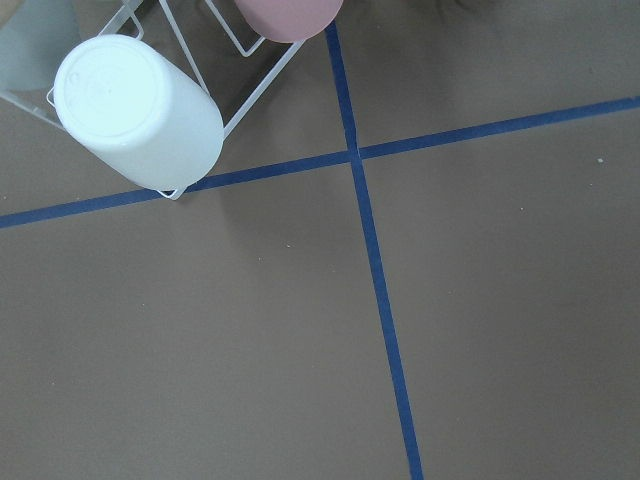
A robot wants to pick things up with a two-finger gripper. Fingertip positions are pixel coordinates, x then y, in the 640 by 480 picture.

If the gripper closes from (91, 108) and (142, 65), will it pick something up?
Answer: No

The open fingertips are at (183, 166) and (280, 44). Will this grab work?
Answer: No

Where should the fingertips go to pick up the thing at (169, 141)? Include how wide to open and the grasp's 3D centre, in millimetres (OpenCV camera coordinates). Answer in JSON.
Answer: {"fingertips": [[94, 178], [193, 57]], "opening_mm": 88, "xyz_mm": [-99, -70, 261]}

